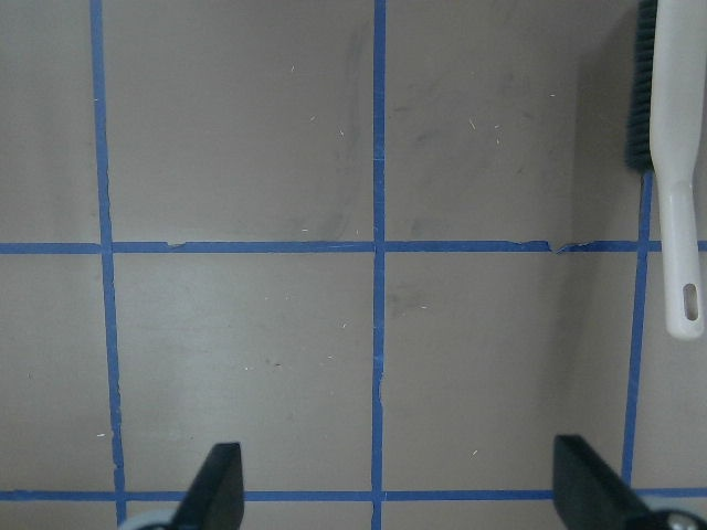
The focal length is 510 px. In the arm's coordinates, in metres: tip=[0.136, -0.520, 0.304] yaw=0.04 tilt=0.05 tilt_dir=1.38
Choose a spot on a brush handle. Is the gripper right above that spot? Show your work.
Brush handle: at (681, 21)
Where the gripper would land: (368, 312)
Gap right in the image ~ 0.239 m
Gap up in the image ~ 0.226 m
Image right, in the arm's axes = (cos(yaw), sin(yaw)) = (cos(0.04), sin(0.04)) = (0.999, 0.040)
Image up, in the arm's axes = (-sin(yaw), cos(yaw)) = (-0.040, 0.999)
Move = gap right * image right + gap up * image up = 0.239 * (0.999, 0.040) + 0.226 * (-0.040, 0.999) = (0.230, 0.235) m
Target = tip + move = (0.136, -0.520) + (0.230, 0.235) = (0.366, -0.285) m
Length of the move = sqrt(0.230**2 + 0.235**2) = 0.329 m
Lined up (within 0.02 m)? 0.329 >= 0.02, so no
